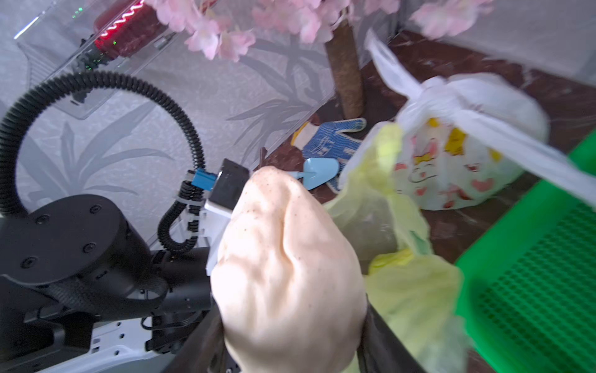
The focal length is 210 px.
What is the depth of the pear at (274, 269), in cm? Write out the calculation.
Real size ≈ 5.8 cm
Edges: (213, 269), (360, 269)
Size in pixels = 360 - 213 = 147 px
Distance from the camera = focal length · real size / size in pixels = 210 · 5.8 / 147 = 8.3 cm
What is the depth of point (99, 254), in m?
0.129
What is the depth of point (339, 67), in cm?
38.1
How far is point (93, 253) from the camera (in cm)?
12.8
